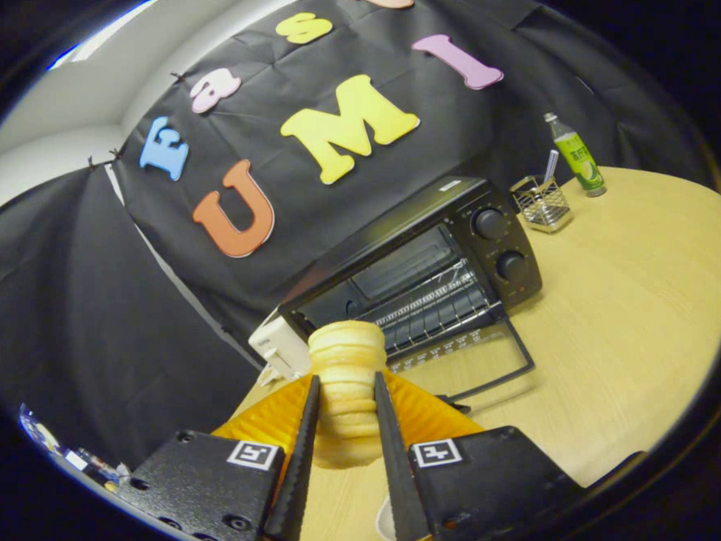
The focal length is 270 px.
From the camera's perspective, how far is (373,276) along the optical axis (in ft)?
1.719

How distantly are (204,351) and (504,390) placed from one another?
0.963m

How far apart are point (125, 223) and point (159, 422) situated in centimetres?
95.0

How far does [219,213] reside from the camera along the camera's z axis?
816mm

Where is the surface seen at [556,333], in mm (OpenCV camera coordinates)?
(216, 76, 225)

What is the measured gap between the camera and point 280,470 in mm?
54

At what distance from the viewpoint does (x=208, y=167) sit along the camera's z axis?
0.798 m

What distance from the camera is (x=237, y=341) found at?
0.943m

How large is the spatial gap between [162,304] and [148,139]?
93.1cm

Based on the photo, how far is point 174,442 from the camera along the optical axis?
0.051 meters

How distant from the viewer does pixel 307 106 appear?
2.273 ft

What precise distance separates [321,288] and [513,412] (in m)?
0.267

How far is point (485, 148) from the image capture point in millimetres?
597

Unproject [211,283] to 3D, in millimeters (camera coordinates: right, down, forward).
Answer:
(-550, 50, 875)

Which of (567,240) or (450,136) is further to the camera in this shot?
(450,136)

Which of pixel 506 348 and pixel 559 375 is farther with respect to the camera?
pixel 506 348

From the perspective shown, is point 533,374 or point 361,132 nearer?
point 533,374

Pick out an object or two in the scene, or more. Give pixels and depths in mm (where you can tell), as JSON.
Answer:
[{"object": "wooden table", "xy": [634, 316]}, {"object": "toaster oven", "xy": [423, 259], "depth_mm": 498}, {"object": "food", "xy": [347, 381], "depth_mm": 128}, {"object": "wire rack", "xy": [435, 304]}, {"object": "white box", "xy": [278, 347], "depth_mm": 418}, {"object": "wire basket", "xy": [541, 205]}]
